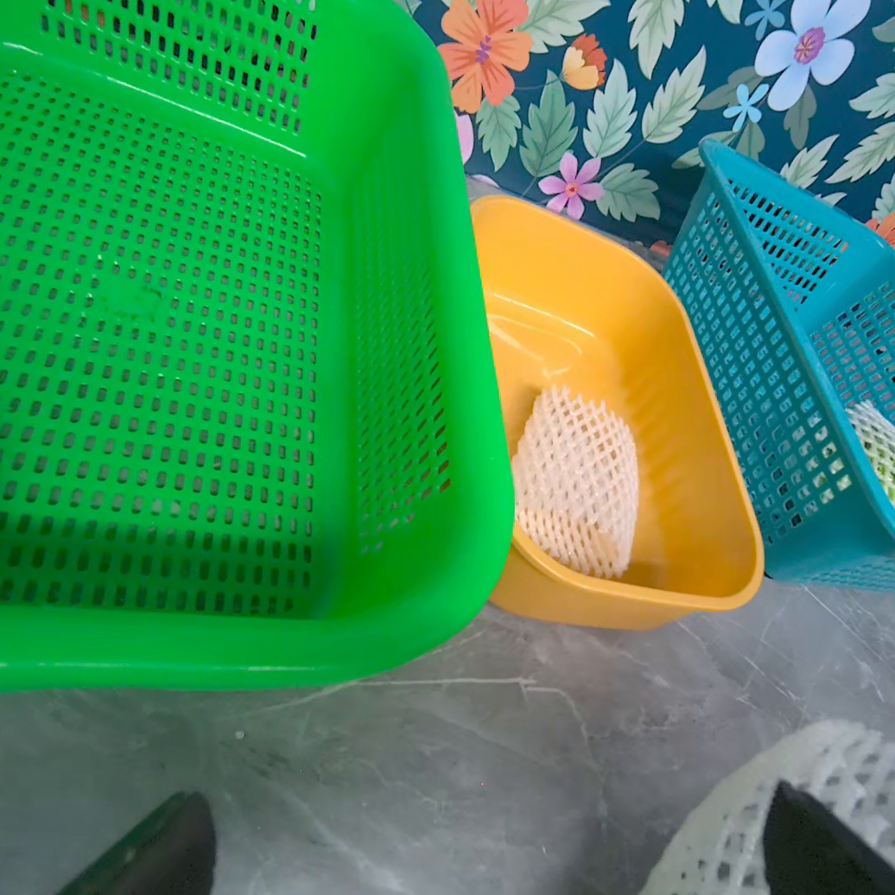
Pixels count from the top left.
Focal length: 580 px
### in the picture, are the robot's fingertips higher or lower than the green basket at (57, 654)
lower

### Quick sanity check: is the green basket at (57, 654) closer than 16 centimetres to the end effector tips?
yes

